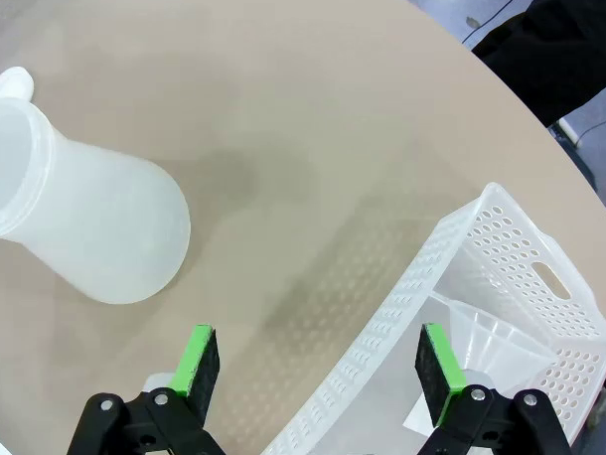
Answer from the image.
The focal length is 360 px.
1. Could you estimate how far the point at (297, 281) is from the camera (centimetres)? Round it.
26
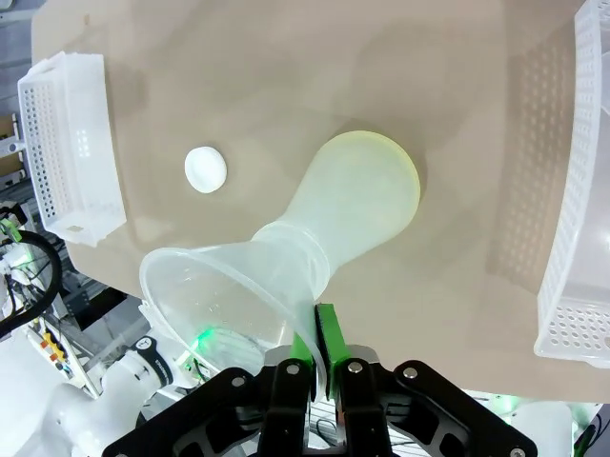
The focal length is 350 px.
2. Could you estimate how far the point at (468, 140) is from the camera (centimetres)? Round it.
26
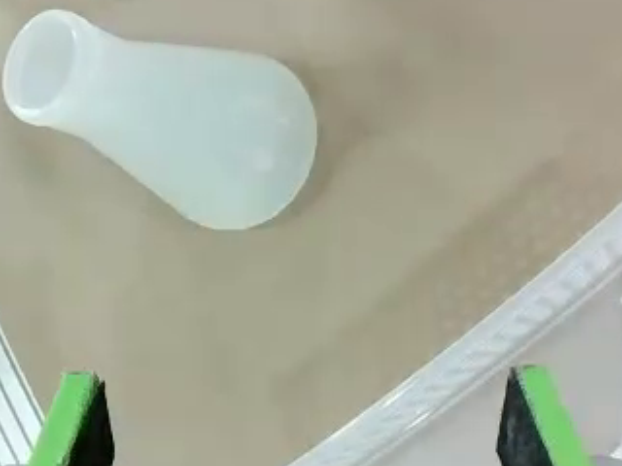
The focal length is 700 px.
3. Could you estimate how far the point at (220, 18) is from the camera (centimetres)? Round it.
43
